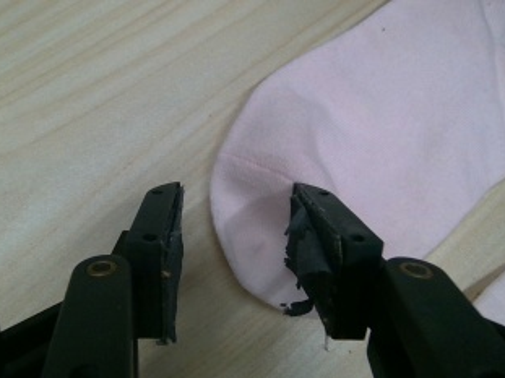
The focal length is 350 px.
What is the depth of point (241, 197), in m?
0.120
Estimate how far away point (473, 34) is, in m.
0.146
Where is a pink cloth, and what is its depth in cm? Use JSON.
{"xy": [398, 117], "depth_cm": 13.3}
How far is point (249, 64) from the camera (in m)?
0.134
